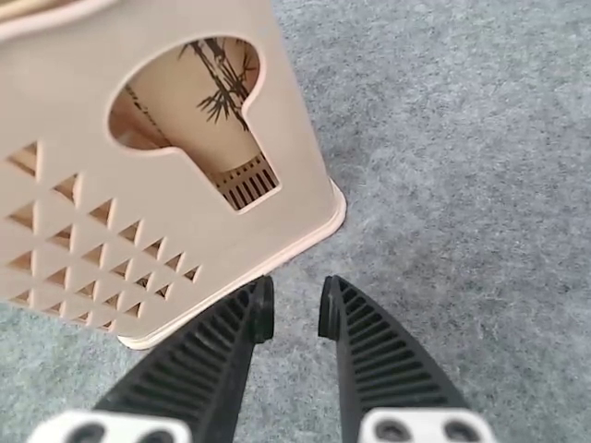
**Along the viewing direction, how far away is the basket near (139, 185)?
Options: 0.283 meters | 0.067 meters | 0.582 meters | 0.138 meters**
0.138 meters

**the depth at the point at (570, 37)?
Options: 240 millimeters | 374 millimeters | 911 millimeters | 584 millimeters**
240 millimeters

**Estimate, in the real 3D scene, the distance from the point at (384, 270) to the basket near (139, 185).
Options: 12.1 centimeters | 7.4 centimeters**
12.1 centimeters

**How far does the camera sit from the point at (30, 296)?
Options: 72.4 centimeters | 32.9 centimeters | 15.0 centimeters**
15.0 centimeters

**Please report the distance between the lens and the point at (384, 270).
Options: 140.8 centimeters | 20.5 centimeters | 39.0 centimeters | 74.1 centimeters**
20.5 centimeters

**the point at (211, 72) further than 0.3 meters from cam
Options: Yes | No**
No

